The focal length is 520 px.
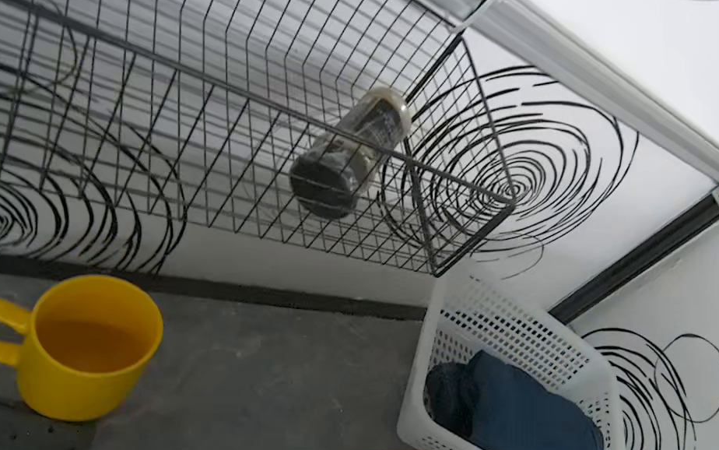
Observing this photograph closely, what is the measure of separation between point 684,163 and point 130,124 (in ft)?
1.911

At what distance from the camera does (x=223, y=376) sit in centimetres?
58.0

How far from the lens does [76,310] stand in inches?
18.87

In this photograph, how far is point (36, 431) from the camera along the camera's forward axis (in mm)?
480

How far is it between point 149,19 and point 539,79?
30.6 cm

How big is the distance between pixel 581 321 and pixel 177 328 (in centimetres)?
59.1

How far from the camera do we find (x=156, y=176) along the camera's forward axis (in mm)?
542

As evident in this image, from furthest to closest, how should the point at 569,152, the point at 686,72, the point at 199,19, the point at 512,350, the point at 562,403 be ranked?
1. the point at 512,350
2. the point at 562,403
3. the point at 569,152
4. the point at 686,72
5. the point at 199,19

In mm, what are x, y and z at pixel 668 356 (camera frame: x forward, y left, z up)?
(672, -452, -182)

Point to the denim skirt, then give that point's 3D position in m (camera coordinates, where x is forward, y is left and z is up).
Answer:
[517, 413], at (0.636, -0.204, -0.230)

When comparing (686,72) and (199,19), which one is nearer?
(199,19)

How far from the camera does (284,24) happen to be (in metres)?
0.421

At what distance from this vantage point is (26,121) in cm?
48.8

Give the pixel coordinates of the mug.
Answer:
(89, 357)

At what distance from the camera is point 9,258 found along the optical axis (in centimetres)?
56.7

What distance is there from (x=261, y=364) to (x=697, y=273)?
0.590m

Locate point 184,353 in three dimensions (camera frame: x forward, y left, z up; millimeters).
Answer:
(576, 161, -122)

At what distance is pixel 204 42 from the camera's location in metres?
0.433
